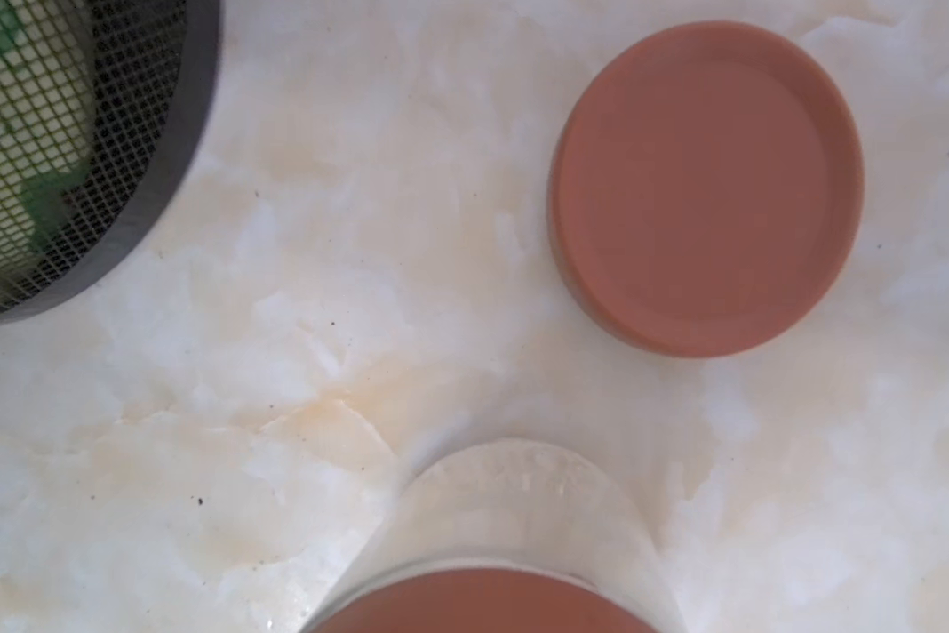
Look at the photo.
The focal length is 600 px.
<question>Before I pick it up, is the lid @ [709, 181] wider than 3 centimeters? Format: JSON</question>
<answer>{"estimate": true}</answer>
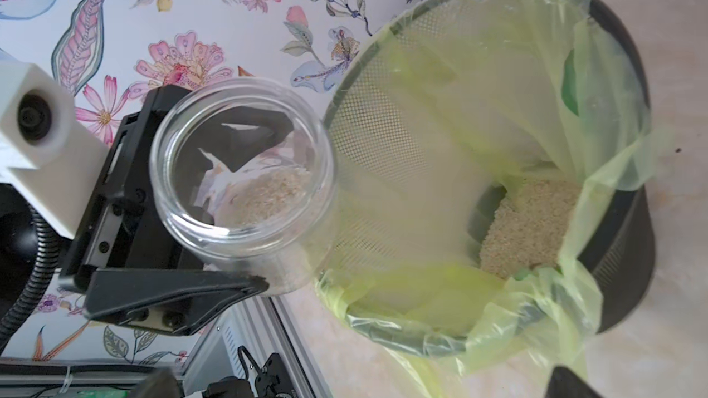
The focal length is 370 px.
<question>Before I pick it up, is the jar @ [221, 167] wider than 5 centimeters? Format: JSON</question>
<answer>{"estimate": true}</answer>
